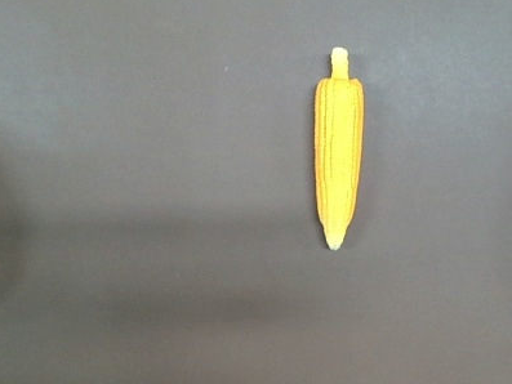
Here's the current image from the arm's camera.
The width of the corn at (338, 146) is 2.0 inches.
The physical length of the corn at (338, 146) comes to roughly 8.0 inches.
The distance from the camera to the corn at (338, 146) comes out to 19.7 inches.
